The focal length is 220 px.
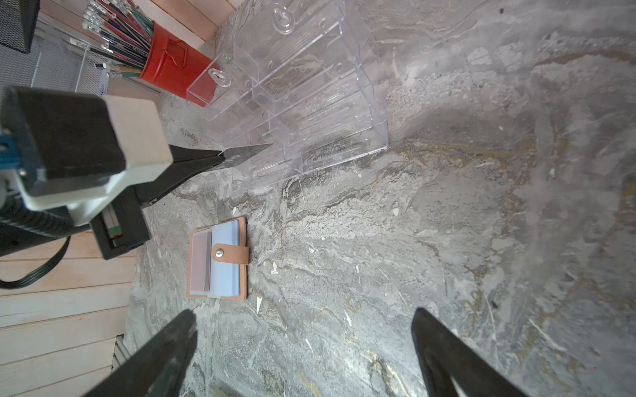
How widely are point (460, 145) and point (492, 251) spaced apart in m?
0.073

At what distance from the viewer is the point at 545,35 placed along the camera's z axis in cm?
14.5

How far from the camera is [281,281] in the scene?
263 mm

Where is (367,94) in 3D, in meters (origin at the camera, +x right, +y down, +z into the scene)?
(0.063, -0.096, 0.225)

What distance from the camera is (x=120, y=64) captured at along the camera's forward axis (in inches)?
13.47

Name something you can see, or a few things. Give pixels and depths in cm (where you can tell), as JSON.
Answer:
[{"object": "black card", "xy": [246, 154]}, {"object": "rack", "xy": [302, 96], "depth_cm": 28.6}]

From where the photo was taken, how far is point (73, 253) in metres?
0.569

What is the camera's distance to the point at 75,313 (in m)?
0.568

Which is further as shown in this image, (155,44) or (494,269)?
(155,44)

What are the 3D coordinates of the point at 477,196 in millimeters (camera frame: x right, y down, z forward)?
(122, 0, 156)

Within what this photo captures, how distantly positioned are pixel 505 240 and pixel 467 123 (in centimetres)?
8.1

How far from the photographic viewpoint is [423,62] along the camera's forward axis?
0.634 ft

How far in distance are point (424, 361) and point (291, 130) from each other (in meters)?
0.255

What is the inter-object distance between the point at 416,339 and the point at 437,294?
8.7 centimetres

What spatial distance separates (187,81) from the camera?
41.2 cm

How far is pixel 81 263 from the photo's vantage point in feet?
1.899

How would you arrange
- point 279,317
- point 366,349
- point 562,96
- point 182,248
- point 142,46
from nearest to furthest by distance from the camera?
point 562,96 → point 366,349 → point 279,317 → point 142,46 → point 182,248

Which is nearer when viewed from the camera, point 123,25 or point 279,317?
point 279,317
